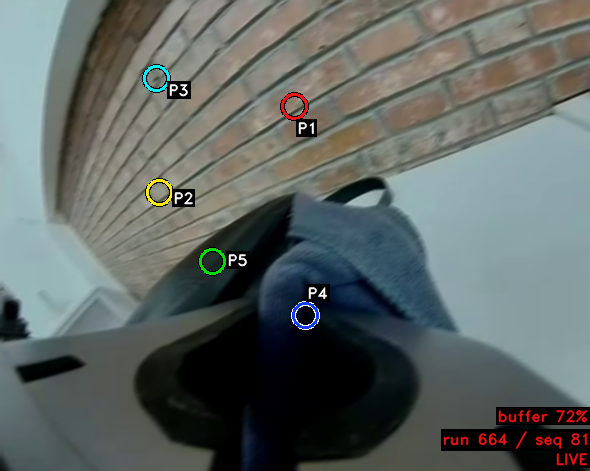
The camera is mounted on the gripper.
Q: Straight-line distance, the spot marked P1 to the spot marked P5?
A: 325 millimetres.
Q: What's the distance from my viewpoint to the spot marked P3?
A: 360 millimetres.
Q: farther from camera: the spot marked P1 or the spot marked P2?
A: The spot marked P2.
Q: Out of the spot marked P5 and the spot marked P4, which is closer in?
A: The spot marked P4.
